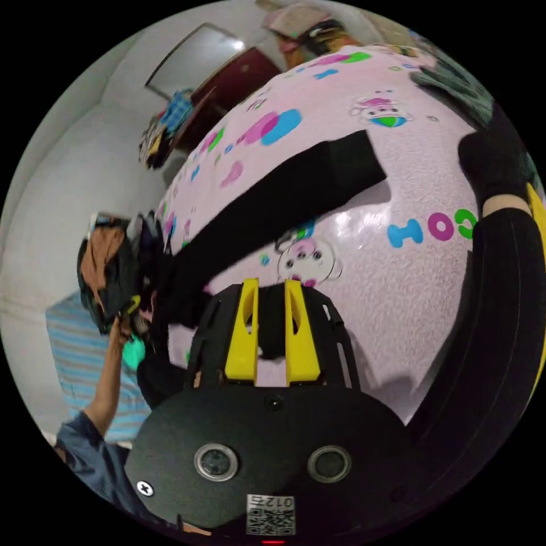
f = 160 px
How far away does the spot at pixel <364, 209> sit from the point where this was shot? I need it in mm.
About 179 mm
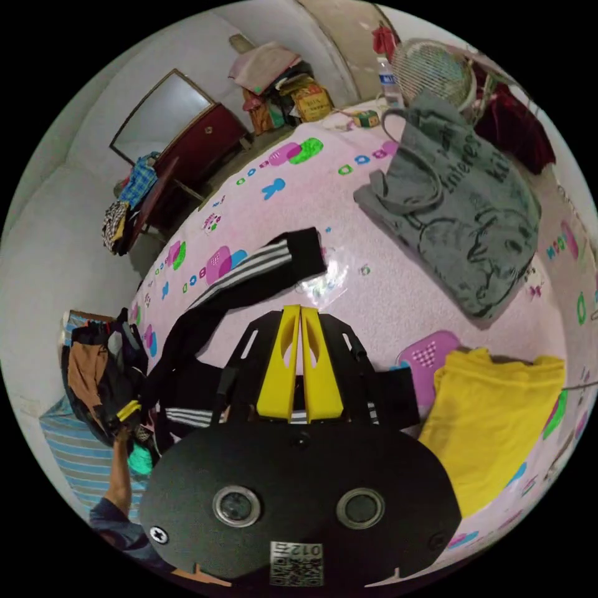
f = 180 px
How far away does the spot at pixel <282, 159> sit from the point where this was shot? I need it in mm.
About 478 mm
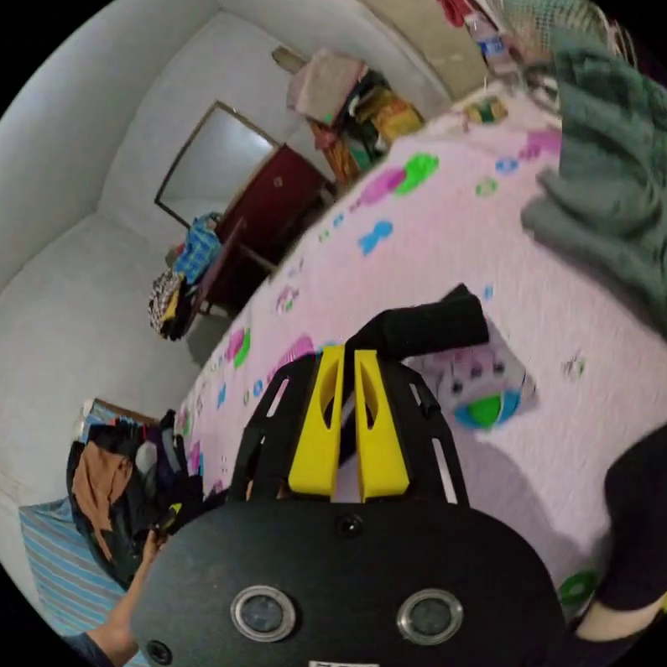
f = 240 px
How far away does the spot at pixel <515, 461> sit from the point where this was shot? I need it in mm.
About 149 mm
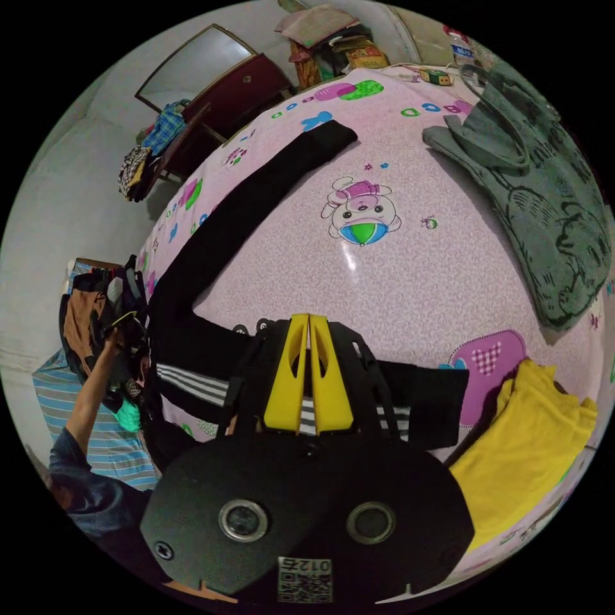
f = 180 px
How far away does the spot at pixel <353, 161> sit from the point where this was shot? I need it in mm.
About 240 mm
